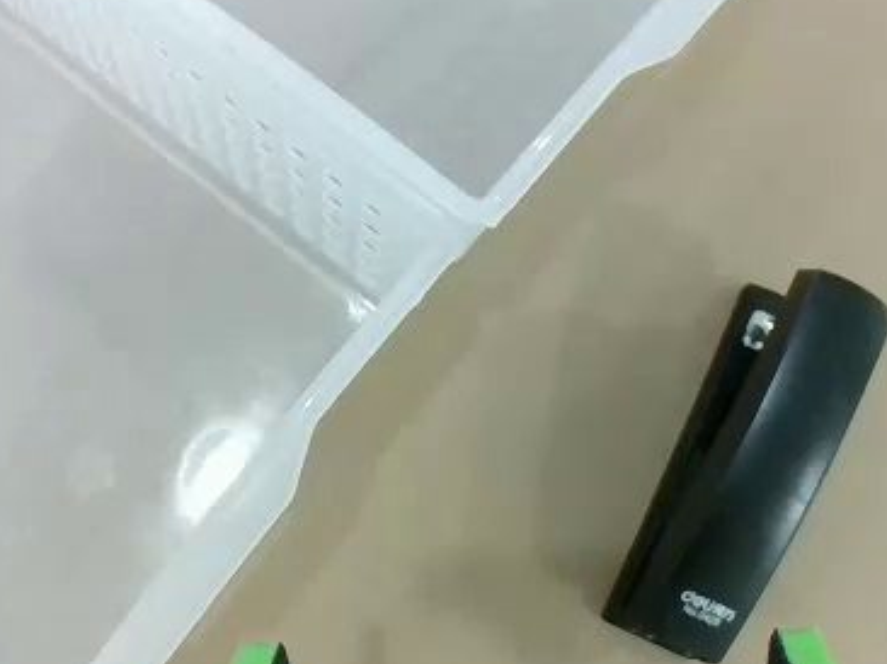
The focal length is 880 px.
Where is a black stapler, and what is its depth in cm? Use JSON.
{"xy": [757, 466], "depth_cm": 22.8}
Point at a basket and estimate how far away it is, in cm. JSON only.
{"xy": [350, 355], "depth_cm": 19.0}
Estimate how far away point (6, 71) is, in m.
0.255
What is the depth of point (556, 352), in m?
0.273
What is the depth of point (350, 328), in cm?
26.2
